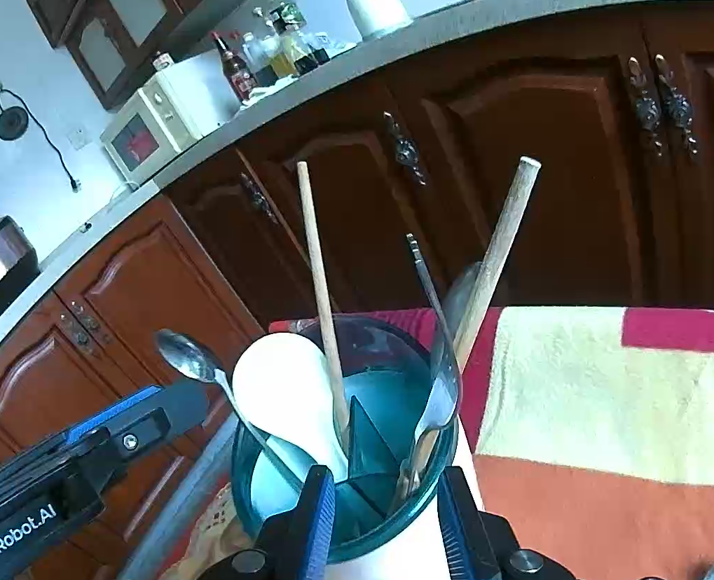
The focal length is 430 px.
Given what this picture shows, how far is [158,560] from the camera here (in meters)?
1.014

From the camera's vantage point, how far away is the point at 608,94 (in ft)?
1.556

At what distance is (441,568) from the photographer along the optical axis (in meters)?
0.178

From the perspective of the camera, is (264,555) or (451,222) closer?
(264,555)

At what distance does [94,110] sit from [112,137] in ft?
0.805

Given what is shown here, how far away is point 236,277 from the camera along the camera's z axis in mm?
1275

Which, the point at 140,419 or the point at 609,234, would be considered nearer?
the point at 140,419

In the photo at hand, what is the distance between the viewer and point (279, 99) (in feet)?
2.456

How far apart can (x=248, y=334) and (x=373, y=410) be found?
1.203 meters

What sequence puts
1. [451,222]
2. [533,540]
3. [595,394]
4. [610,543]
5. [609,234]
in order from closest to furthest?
[610,543] < [533,540] < [595,394] < [609,234] < [451,222]

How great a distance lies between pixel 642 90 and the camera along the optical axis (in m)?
0.437

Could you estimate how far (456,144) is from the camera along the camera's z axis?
0.658 metres

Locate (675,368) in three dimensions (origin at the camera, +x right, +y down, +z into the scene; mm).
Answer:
(199, 40, 215)

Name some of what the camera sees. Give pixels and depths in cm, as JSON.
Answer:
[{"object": "small steel teaspoon", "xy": [189, 357], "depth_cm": 20.9}, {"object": "patchwork cloth-covered tabletop", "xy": [690, 434], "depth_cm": 19.5}]

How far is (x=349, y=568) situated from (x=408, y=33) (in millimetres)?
639

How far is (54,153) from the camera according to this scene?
1.316 m

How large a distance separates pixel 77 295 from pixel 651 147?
4.050ft

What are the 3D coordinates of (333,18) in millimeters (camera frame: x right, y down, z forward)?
(-79, -844, 1140)
